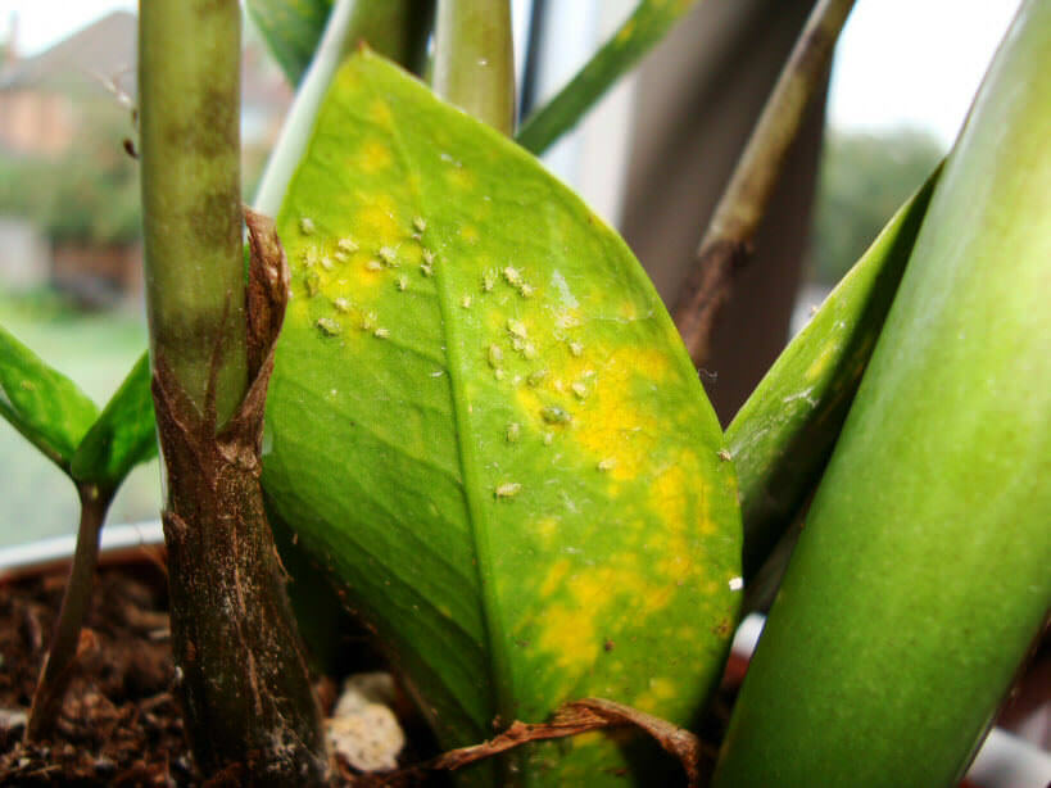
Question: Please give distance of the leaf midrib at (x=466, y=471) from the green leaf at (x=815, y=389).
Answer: 2.9 centimeters

